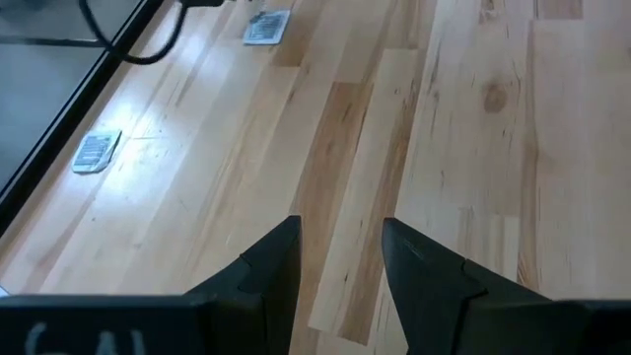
Prompt: Find the depth of pixel (x=570, y=77).
Response: Estimated at 271 mm.

Prompt: Tell me the distance from the camera to pixel (x=512, y=164).
Response: Its depth is about 250 mm.

Prompt: distance camera pixel (x=358, y=208)
Response: Looks like 265 mm.

Prompt: From this vantage point, how far off is pixel (x=143, y=100)?
Response: Somewhere near 397 mm.

Prompt: please estimate depth for pixel (x=477, y=293)
Response: It's about 60 mm away.

